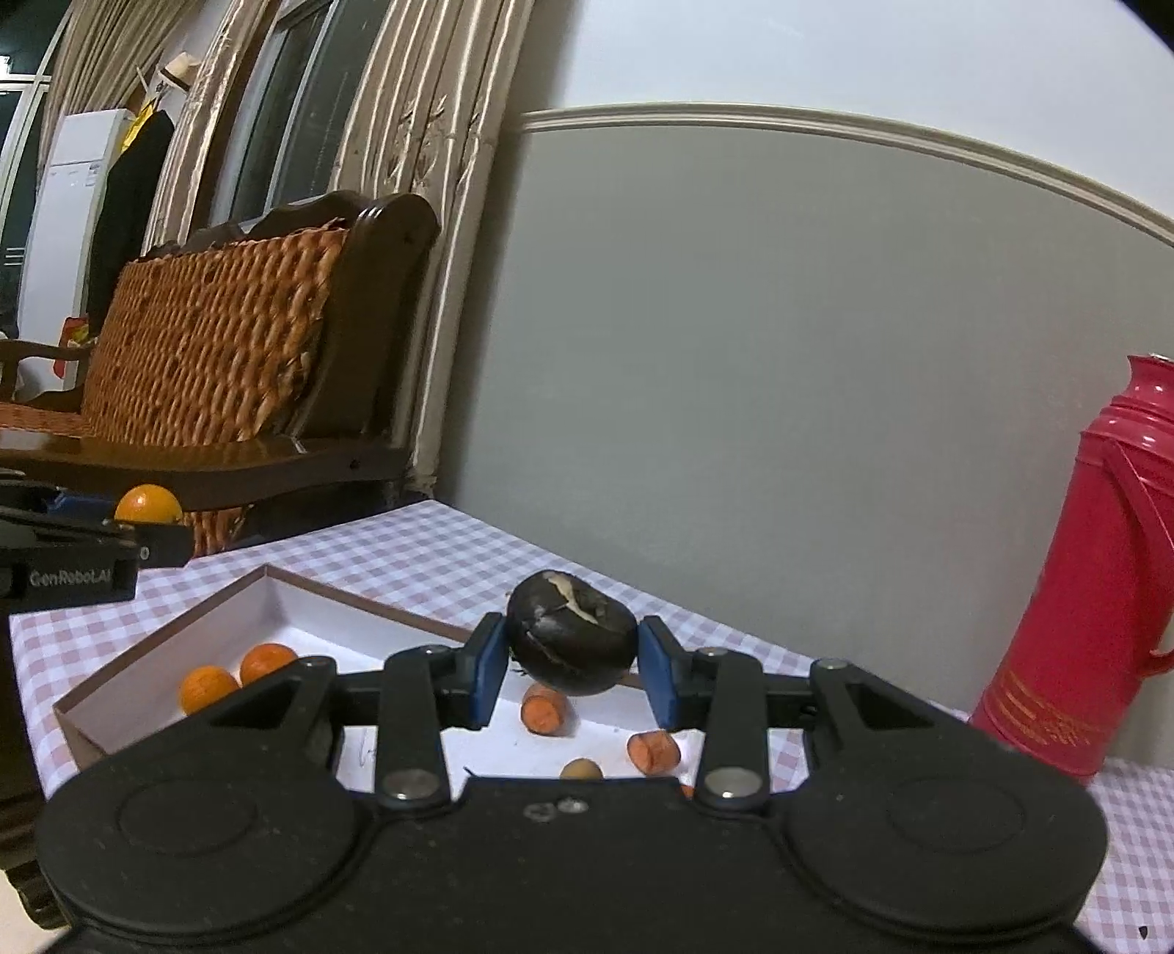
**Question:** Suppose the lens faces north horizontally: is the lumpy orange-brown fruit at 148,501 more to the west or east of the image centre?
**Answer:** west

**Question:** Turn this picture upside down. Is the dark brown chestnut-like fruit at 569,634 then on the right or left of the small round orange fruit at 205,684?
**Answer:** left

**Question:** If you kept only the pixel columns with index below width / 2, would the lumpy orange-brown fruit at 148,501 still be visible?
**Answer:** yes

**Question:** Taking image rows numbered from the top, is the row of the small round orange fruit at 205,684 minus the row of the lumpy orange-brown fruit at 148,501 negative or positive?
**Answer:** positive

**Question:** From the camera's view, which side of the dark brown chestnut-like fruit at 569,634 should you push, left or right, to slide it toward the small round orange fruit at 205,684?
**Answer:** right

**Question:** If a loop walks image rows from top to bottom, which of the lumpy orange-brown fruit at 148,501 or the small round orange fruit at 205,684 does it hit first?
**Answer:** the lumpy orange-brown fruit

